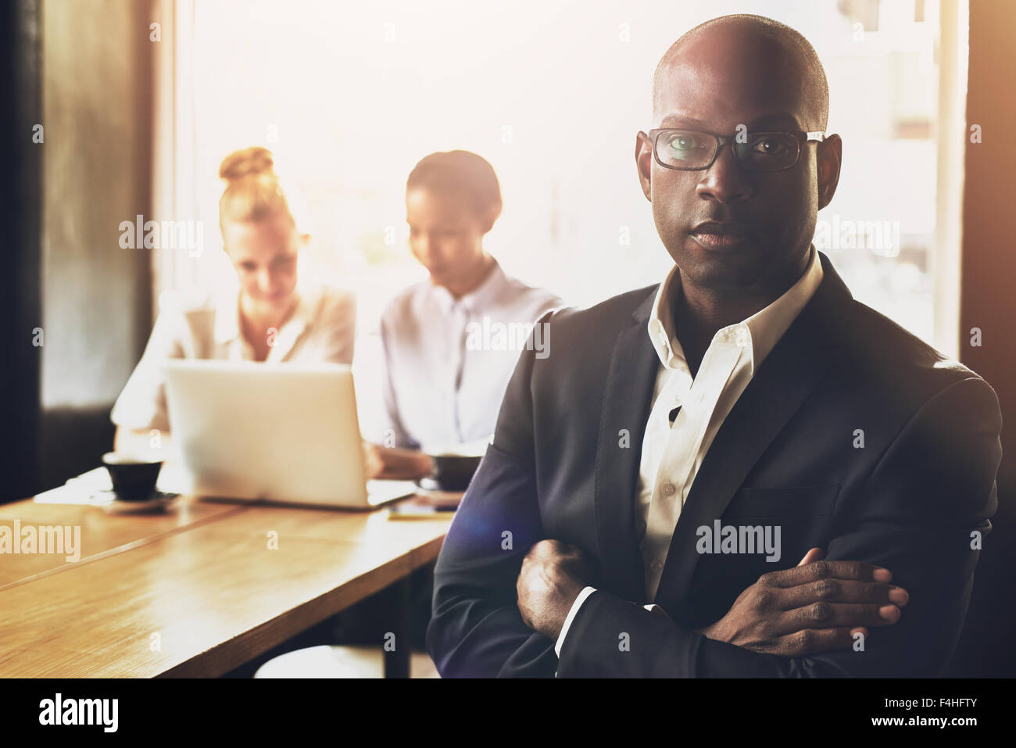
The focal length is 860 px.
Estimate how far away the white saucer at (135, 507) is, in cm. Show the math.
Endpoints: (92, 498), (179, 495)
Actual size ≈ 21.6 cm
Size in pixels = √((179 − 92)² + (498 − 495)²) = 87 px
Distance = focal length × actual size ÷ size in pixels = 860 × 21.6 ÷ 87 = 213.5 cm
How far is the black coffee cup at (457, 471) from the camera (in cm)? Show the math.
Endpoints: (432, 457), (481, 457)
Actual size ≈ 12.4 cm
Size in pixels = 481 − 432 = 49 px
Distance = focal length × actual size ÷ size in pixels = 860 × 12.4 ÷ 49 = 217.6 cm
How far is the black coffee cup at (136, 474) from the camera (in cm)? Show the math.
Endpoints: (103, 465), (162, 465)
Actual size ≈ 14.5 cm
Size in pixels = 162 − 103 = 59 px
Distance = focal length × actual size ÷ size in pixels = 860 × 14.5 ÷ 59 = 211.4 cm
